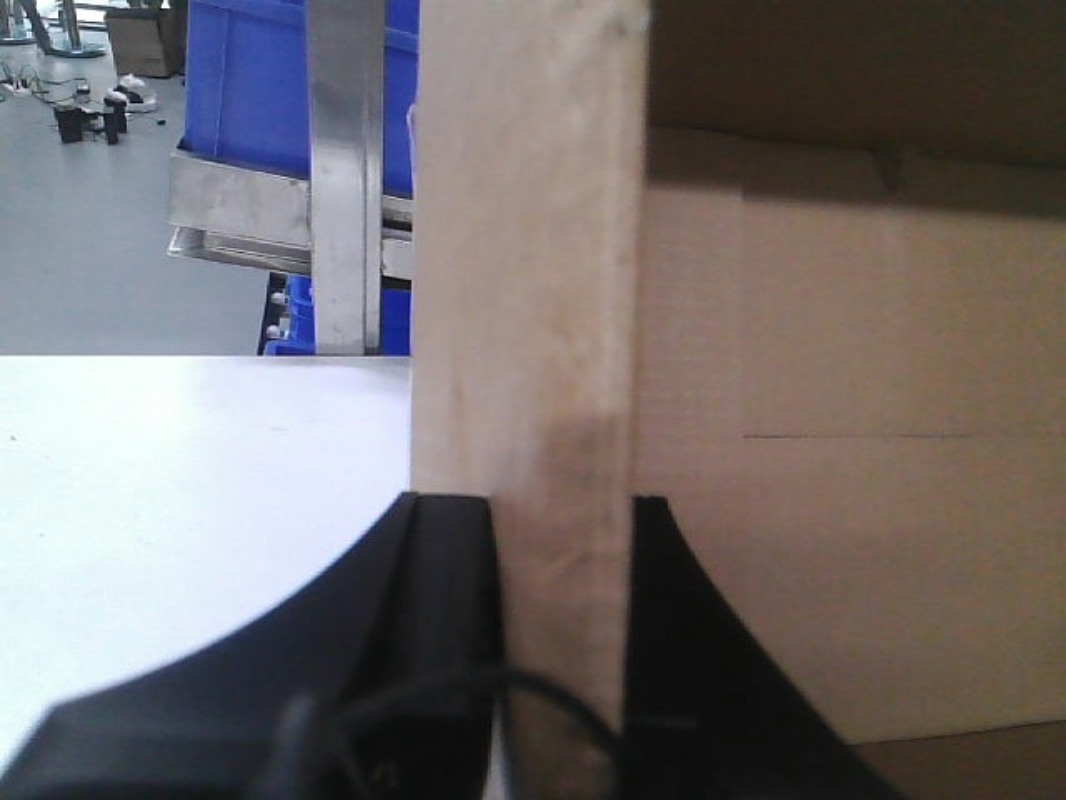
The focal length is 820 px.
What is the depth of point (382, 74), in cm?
64.6
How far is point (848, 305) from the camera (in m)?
0.363
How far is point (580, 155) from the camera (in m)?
0.085
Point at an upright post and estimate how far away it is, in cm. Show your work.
Position in the image: (347, 167)
Edge pixels: (310, 178), (382, 178)
Size in the image = 382 - 310 = 72 px
Physical size ≈ 6.5 cm
Depth = focal length * physical size / size in the image = 820 * 6.5 / 72 = 74.0 cm
